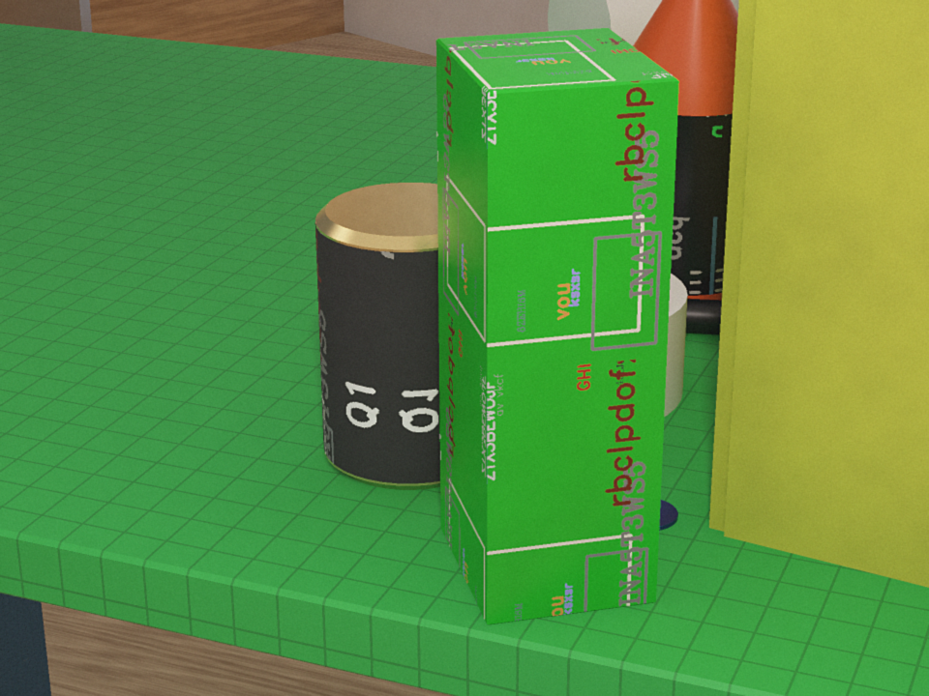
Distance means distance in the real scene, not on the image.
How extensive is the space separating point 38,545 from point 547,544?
0.676 feet

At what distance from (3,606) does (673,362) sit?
104.8cm

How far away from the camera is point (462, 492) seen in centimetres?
66.9

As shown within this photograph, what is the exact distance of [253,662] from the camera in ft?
6.655

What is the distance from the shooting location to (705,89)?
2.817ft

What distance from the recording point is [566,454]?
0.630 metres

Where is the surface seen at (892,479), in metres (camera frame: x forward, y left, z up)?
(0.665, -0.156, -0.048)

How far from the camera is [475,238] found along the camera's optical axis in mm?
608

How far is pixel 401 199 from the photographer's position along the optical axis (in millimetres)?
742

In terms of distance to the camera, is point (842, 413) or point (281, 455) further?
point (281, 455)

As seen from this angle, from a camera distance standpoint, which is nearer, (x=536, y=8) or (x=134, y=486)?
(x=134, y=486)

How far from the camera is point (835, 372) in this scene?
66.1 cm

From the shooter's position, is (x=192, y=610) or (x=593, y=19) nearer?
(x=192, y=610)

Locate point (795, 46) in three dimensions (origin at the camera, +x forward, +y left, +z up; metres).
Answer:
(0.625, -0.113, 0.103)

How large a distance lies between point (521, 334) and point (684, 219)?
29.6cm

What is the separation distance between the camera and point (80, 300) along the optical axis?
93.8cm

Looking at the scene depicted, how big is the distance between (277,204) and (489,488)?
0.482m
